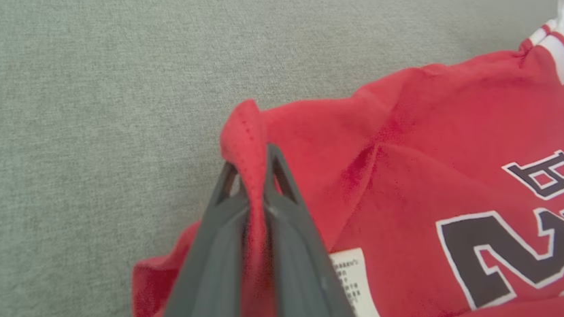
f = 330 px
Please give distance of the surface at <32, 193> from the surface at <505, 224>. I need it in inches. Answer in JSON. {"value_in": 9.2}
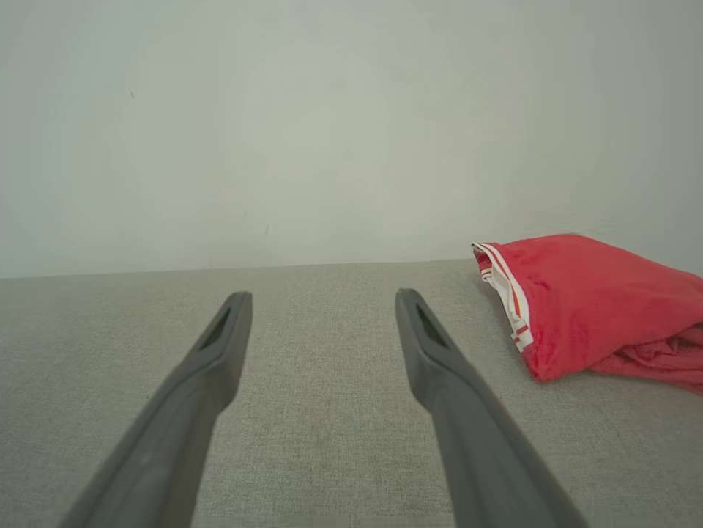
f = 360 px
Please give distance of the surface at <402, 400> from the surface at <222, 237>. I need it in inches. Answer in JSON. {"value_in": 20.6}
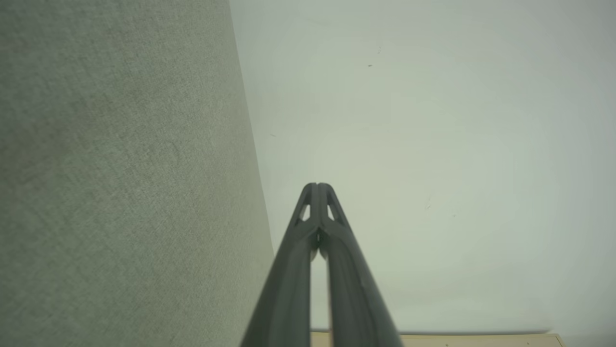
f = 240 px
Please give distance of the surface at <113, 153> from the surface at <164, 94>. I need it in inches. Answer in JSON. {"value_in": 2.8}
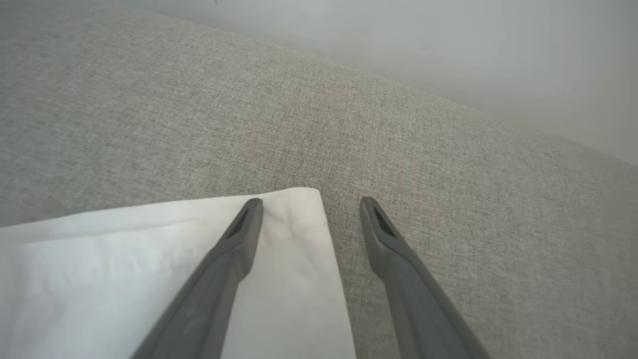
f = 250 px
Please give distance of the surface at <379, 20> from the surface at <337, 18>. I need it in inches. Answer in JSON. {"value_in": 1.8}
